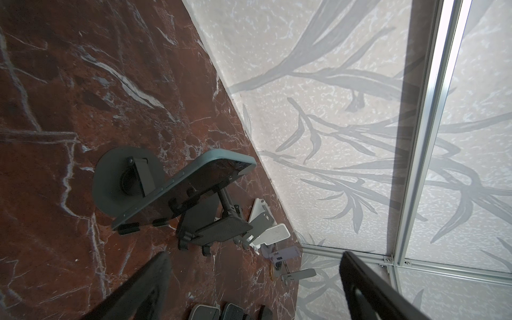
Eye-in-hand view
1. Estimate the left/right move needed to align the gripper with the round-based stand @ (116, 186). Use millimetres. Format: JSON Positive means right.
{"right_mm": -163}
